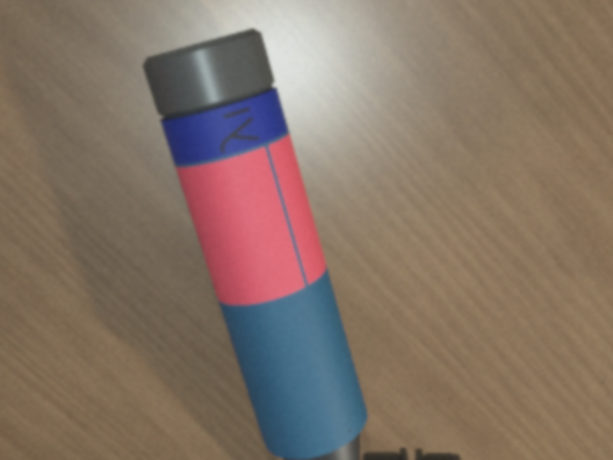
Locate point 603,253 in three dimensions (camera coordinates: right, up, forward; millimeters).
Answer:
(54, -4, 132)

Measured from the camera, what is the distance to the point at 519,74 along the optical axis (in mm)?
122

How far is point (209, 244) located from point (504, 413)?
6.8 centimetres

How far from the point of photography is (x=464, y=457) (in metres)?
0.142

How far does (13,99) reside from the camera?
12.0 centimetres

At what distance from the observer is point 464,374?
0.450 ft

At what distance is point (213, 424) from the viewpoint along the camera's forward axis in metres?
0.138

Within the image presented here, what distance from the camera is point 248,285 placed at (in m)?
0.111

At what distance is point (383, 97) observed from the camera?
0.402 feet

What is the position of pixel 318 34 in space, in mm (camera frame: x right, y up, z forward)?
(2, 33, 119)

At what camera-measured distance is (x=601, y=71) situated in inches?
4.83

